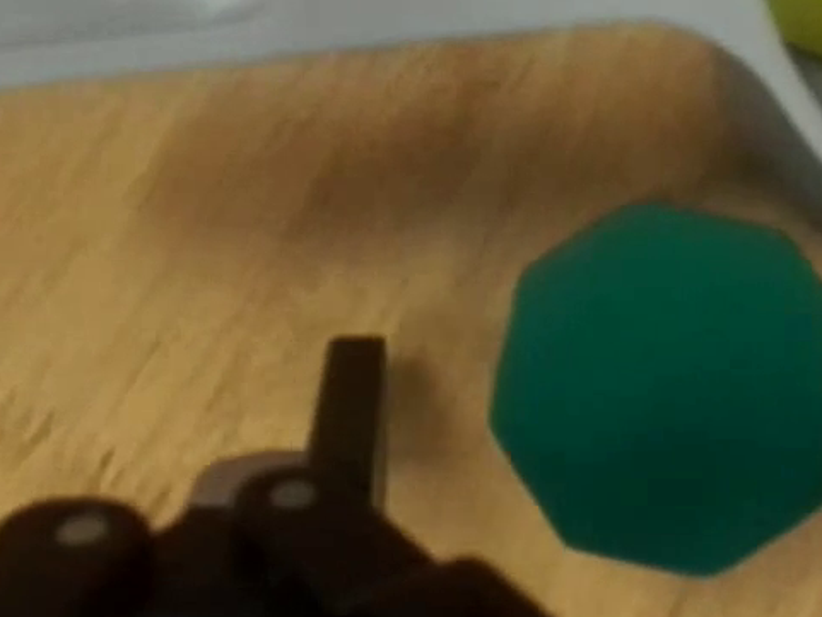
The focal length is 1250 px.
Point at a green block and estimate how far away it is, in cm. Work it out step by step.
Location: (682, 363)
Edge pixels: (641, 562), (716, 217)
Apparent size = √((716 - 641)² + (562 - 217)²) = 353 px
Real size ≈ 3.7 cm
Depth = focal length × real size / apparent size = 1250 × 3.7 / 353 = 13.1 cm
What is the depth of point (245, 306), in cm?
17.3
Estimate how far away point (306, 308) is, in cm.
17.3
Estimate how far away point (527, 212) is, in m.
0.170
